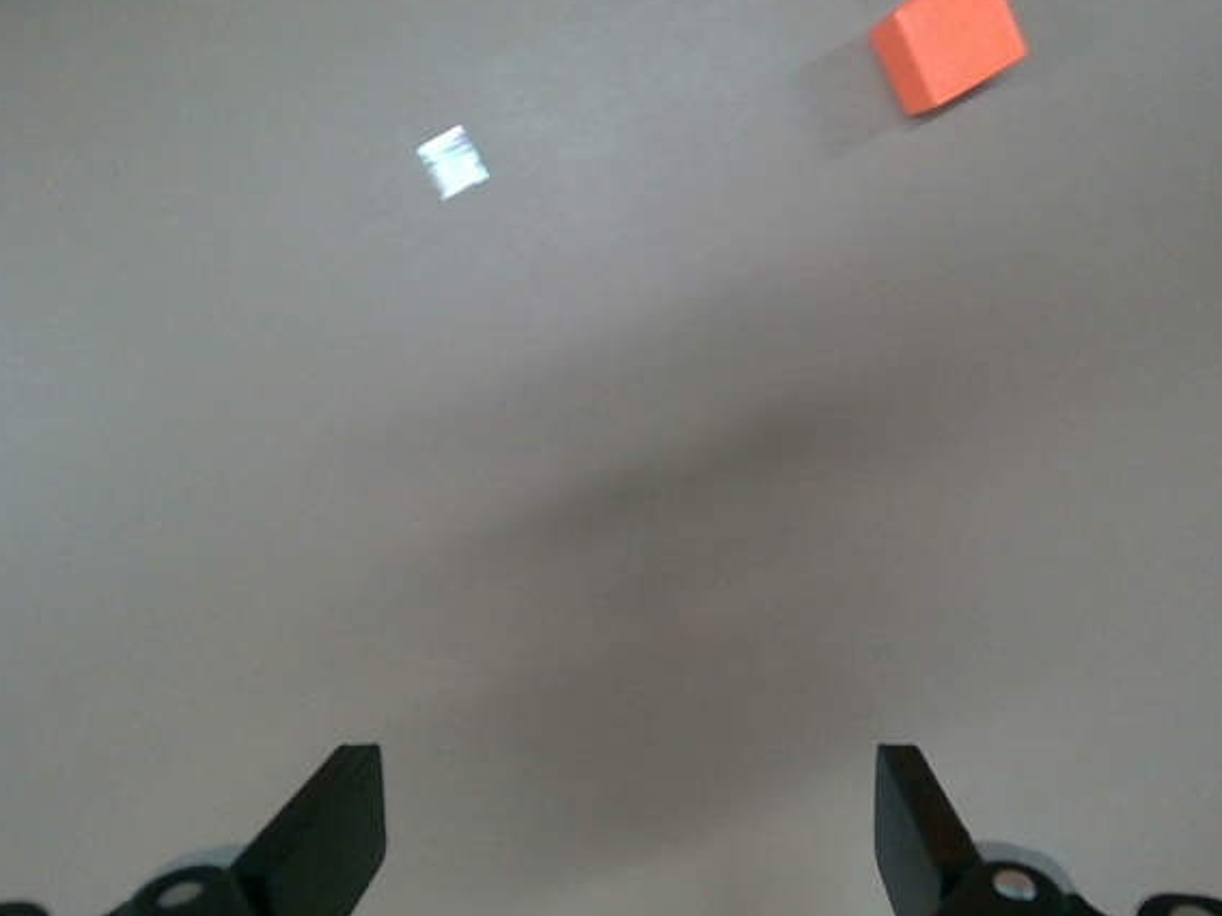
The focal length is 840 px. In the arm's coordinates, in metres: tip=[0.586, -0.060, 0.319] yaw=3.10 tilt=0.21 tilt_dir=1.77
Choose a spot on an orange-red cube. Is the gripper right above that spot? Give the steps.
Orange-red cube: pixel (953, 35)
Going straight down, the gripper lands at: (636, 387)
Error right in the image ~ 0.161 m
Error up in the image ~ 0.177 m
Image right, in the arm's axes = (cos(yaw), sin(yaw)) = (cos(3.10), sin(3.10)) = (-0.999, 0.042)
Image up, in the arm's axes = (-sin(yaw), cos(yaw)) = (-0.042, -0.999)
Move = error right * image right + error up * image up = 0.161 * (-0.999, 0.042) + 0.177 * (-0.042, -0.999) = (-0.168, -0.170) m
Goal = tip + move = (0.586, -0.060) + (-0.168, -0.170) = (0.418, -0.230) m
Length of the move = sqrt((-0.168)**2 + (-0.170)**2) = 0.239 m
Lined up (within 0.02 m)? 0.239 >= 0.02, so no
